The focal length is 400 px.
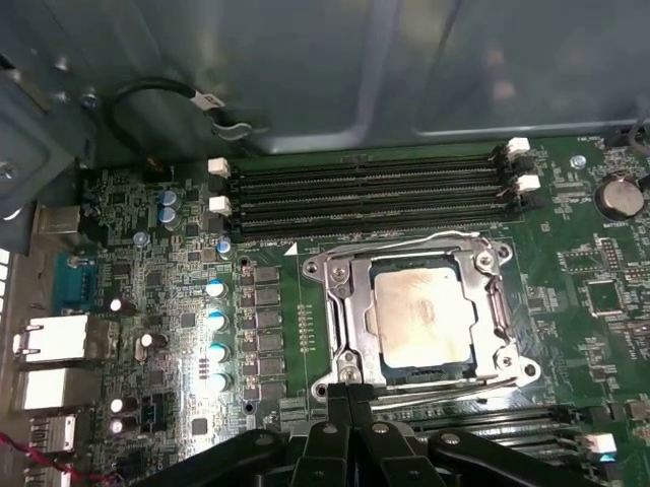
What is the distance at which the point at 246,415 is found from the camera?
17.4 centimetres

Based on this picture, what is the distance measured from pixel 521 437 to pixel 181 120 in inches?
8.01

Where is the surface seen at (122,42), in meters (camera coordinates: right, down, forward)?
(-0.069, -0.072, 0.138)

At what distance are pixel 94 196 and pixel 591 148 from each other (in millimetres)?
261

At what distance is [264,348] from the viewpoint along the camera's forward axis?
0.578ft

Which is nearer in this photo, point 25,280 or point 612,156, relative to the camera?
point 25,280

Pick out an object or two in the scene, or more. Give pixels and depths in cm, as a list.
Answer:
- steel cpu cover (363, 323): 18.0 cm
- coin battery (619, 196): 20.1 cm

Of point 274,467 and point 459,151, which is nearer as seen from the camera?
point 274,467

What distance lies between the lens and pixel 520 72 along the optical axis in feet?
0.559

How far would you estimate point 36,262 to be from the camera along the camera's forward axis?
6.57 inches

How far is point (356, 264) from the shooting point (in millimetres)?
189

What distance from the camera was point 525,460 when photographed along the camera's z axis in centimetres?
9.7

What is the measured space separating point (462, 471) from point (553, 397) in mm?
102

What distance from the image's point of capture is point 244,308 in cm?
18.8

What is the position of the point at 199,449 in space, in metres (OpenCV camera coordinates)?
(-0.052, 0.086, 0.170)

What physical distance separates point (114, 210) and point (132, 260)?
0.029 metres

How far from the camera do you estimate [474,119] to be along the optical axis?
0.659 ft
